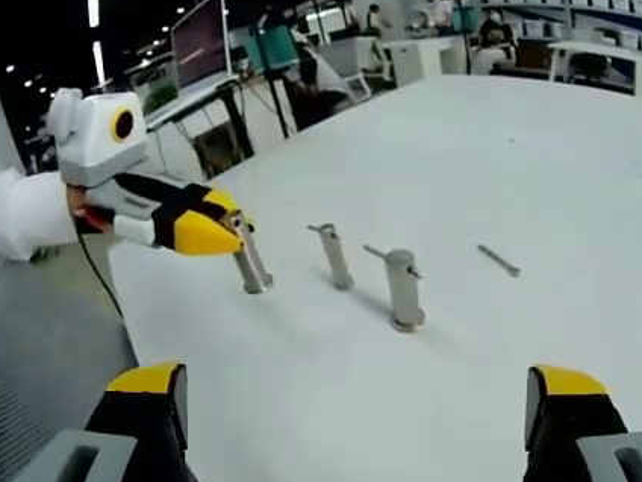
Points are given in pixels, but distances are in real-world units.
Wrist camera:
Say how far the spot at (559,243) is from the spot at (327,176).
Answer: 34.4 centimetres.
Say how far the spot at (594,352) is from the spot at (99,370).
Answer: 40.7 centimetres.
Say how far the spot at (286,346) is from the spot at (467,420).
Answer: 14.8 centimetres.
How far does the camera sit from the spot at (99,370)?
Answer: 23.1 centimetres.
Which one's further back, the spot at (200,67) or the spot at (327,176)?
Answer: The spot at (200,67).
